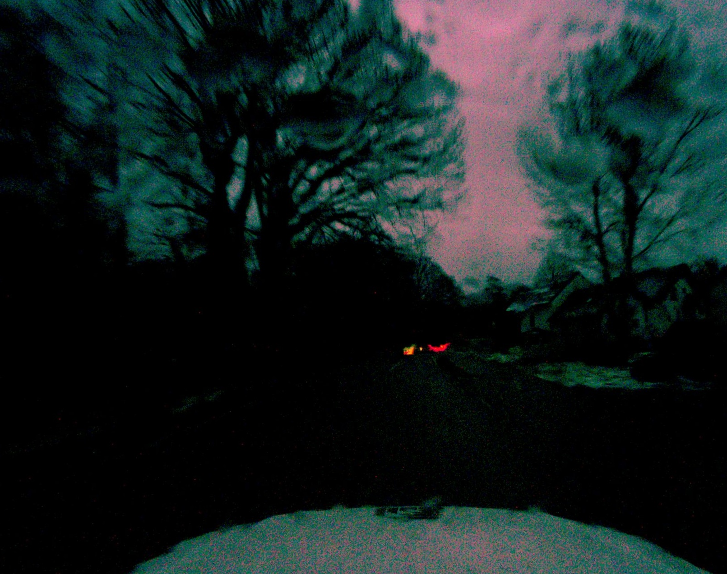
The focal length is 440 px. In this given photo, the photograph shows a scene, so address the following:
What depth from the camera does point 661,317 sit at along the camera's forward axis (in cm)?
6183

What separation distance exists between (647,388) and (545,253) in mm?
12779

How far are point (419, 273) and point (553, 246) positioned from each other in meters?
8.55

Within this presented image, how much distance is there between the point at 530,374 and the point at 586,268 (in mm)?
9321

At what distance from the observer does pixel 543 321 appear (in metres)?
56.8

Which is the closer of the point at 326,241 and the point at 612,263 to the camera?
the point at 326,241

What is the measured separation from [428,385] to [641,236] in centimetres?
1874

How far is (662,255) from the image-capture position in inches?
913

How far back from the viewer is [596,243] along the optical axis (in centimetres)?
2238

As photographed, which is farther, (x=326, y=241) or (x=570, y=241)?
(x=570, y=241)

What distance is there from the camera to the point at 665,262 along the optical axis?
2414 centimetres

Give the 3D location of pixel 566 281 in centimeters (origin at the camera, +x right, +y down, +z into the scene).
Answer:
(2887, -75, 5930)

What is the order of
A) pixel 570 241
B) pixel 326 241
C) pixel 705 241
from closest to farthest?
1. pixel 326 241
2. pixel 705 241
3. pixel 570 241

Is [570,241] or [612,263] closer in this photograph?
[612,263]

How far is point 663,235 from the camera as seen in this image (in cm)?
2208

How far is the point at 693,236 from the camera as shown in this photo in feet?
72.3

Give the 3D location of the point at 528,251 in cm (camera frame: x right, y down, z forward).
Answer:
(971, -198, 2478)

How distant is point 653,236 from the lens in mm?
21080

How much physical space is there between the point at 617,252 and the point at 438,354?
5169 cm

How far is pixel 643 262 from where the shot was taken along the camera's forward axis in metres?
24.0

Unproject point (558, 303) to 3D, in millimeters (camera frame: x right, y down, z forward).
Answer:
(26514, 2245, 56354)

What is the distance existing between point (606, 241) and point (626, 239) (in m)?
3.94

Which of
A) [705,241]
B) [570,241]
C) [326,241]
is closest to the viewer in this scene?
[326,241]
